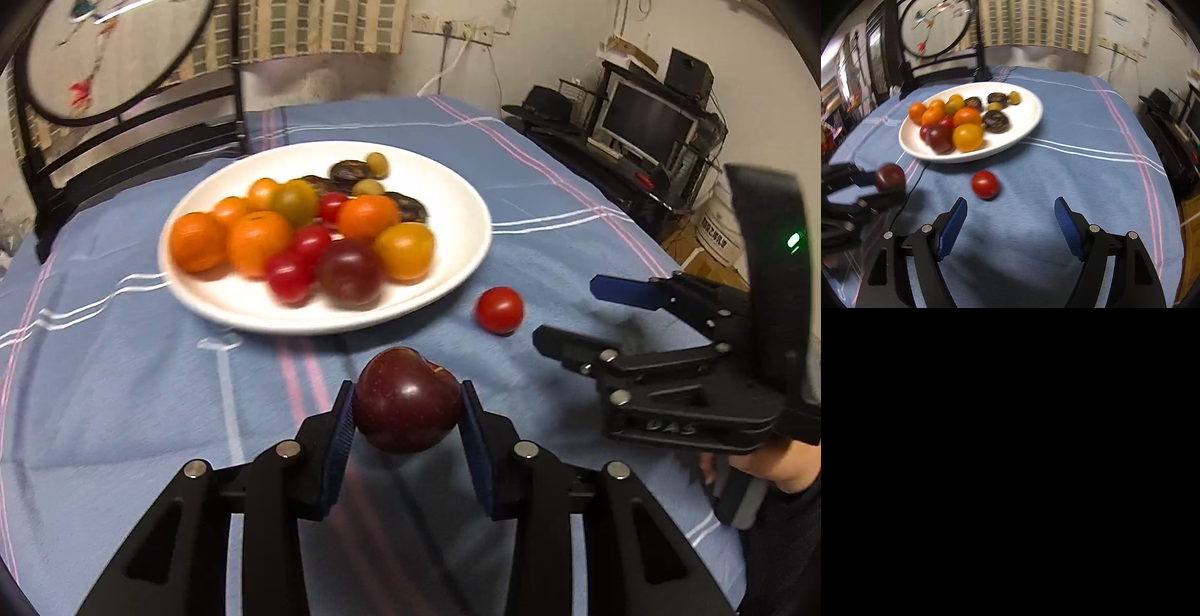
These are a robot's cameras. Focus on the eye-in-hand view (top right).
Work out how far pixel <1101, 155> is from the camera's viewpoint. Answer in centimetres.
Pixel <1101, 155> has a depth from the camera of 18.5cm.

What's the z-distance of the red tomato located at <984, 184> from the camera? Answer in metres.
The depth of the red tomato located at <984, 184> is 0.139m.

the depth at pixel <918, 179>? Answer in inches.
The camera is separated from pixel <918, 179> by 6.7in.

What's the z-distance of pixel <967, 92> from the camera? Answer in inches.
In camera coordinates, pixel <967, 92> has a depth of 12.2in.

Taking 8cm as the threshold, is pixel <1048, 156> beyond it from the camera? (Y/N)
Y.

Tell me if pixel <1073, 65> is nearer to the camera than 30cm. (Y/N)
N.

